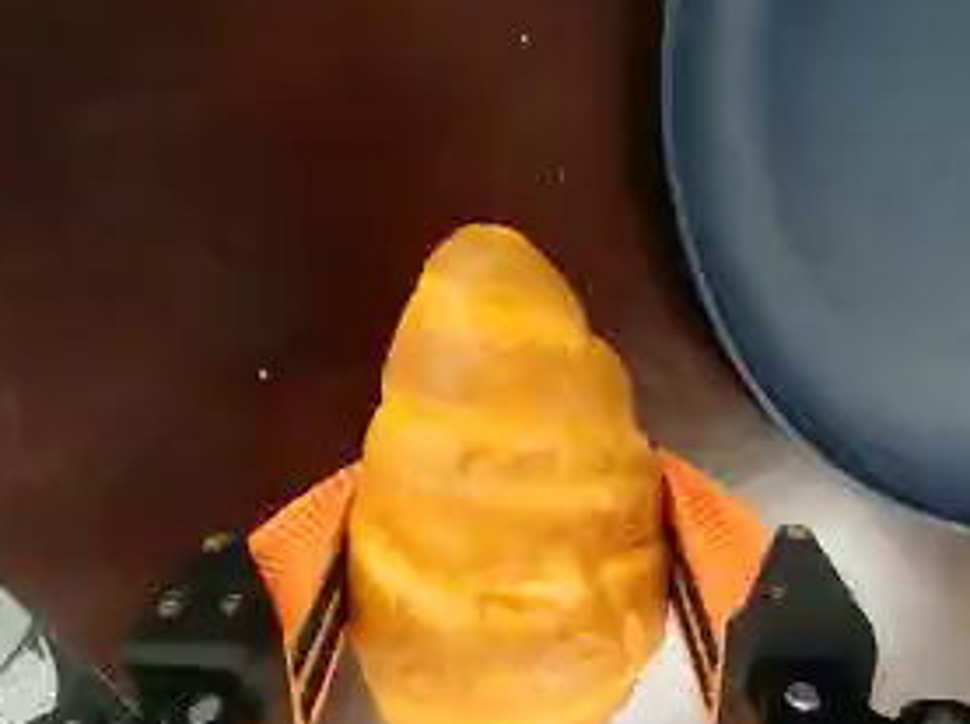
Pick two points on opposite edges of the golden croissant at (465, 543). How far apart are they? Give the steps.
True size ≈ 6.2 cm
Opposite edges: (348, 543), (663, 543)
Size in pixels = 663 − 348 = 315 px
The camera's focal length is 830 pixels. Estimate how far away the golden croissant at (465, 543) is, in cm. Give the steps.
Distance = focal length × true size / size in pixels = 830 × 6.2 / 315 = 16.3 cm
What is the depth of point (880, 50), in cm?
21.5
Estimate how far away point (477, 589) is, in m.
0.150
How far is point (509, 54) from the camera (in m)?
0.204
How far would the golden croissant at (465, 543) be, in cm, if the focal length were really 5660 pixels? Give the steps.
Distance = focal length × true size / size in pixels = 5660 × 6.2 / 315 = 111.4 cm
